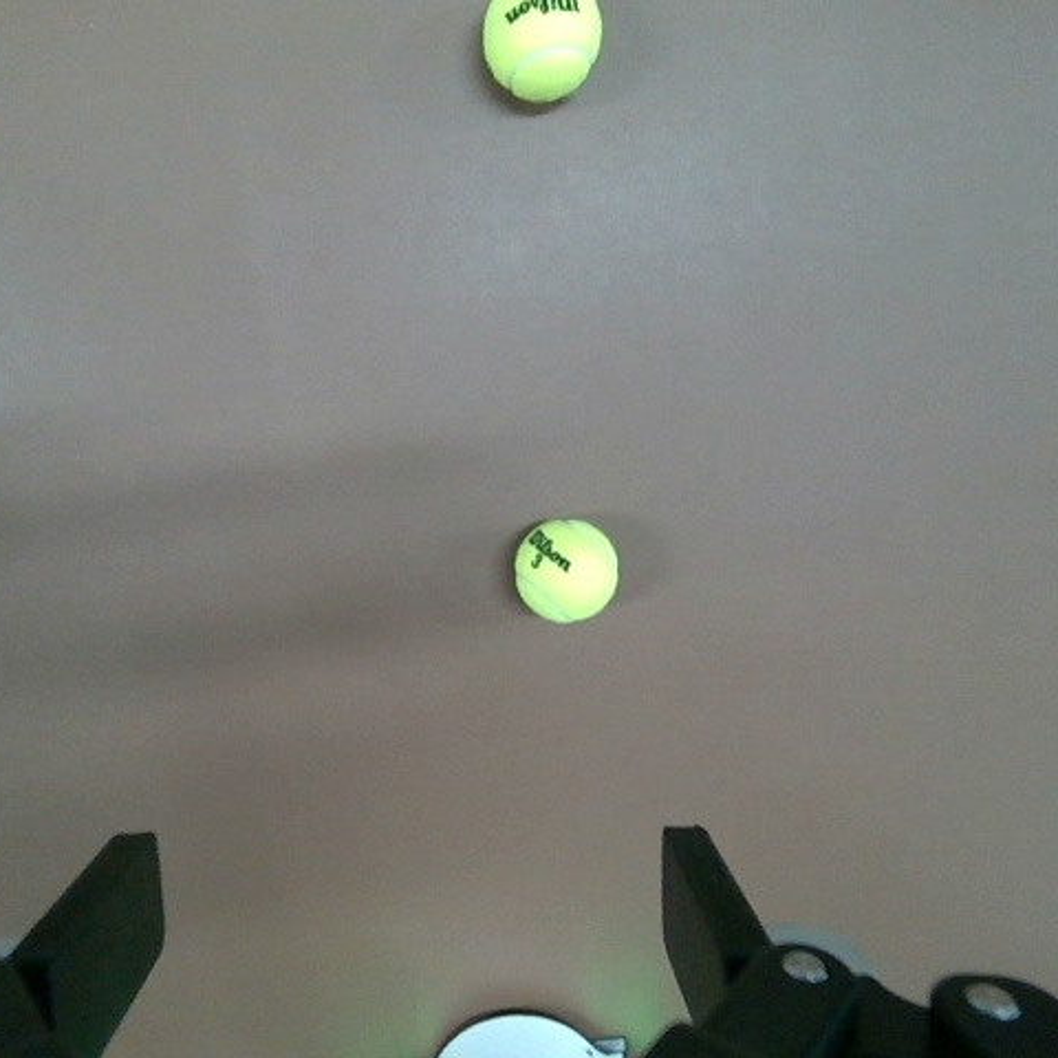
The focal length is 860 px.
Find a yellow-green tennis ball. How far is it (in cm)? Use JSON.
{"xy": [538, 42], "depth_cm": 47.2}
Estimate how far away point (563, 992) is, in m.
0.694
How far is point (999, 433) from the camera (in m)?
0.581
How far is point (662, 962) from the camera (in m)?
0.687
